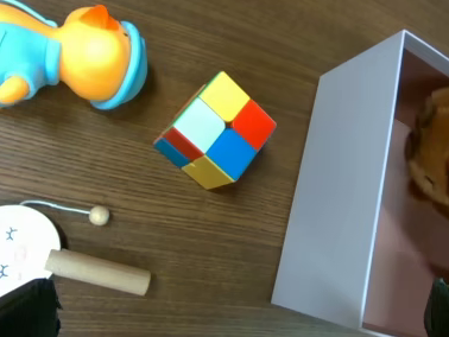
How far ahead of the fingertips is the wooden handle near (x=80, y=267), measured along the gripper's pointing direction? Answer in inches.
3.8 inches.
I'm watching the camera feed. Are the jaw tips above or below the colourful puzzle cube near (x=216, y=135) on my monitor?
Below.
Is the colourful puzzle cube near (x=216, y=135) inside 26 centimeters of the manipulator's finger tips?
Yes.
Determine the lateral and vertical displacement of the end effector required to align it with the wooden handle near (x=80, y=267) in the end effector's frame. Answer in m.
Left by 0.091 meters, down by 0.077 meters.
